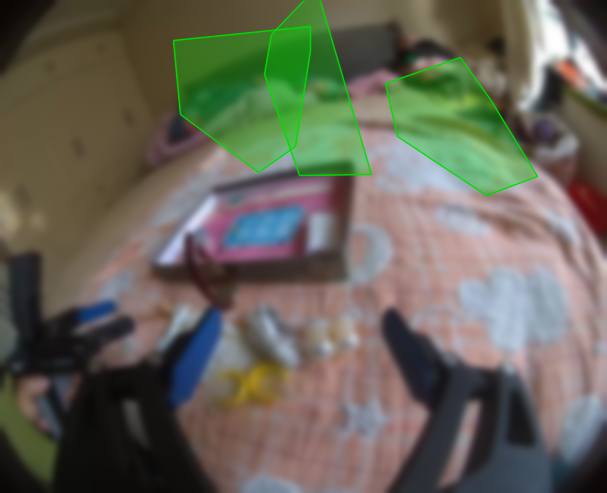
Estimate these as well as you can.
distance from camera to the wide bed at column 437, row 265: 21 cm
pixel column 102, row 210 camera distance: 167 cm
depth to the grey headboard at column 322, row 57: 143 cm
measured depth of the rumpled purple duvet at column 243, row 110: 131 cm
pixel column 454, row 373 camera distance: 6 cm
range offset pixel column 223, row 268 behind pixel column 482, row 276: 8 cm
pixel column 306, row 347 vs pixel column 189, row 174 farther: Pixel column 189, row 174
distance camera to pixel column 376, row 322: 19 cm
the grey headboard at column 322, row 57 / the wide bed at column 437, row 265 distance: 201 cm
